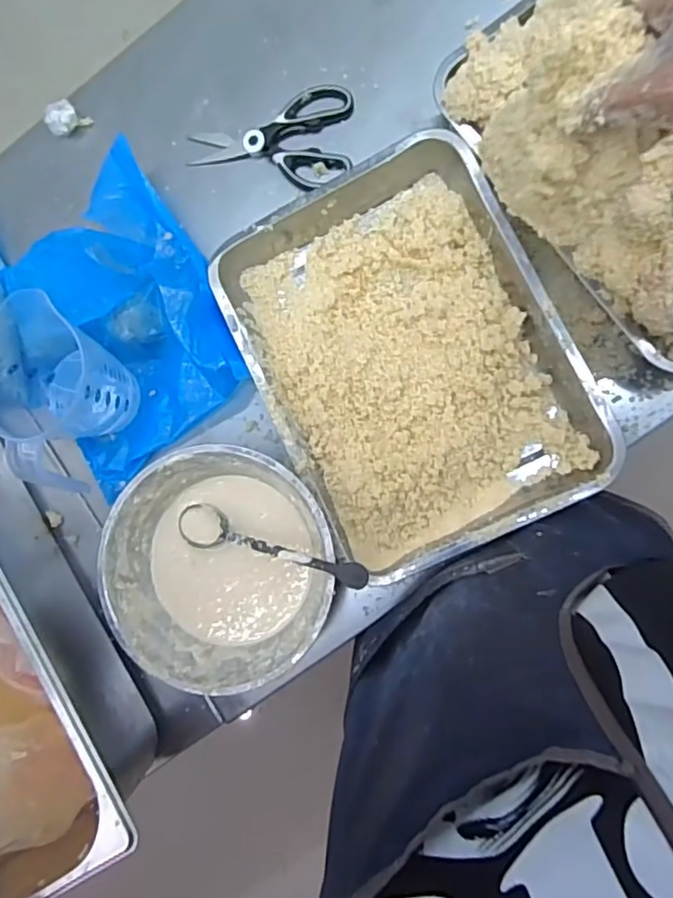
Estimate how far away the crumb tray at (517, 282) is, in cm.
58.1
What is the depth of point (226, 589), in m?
0.550
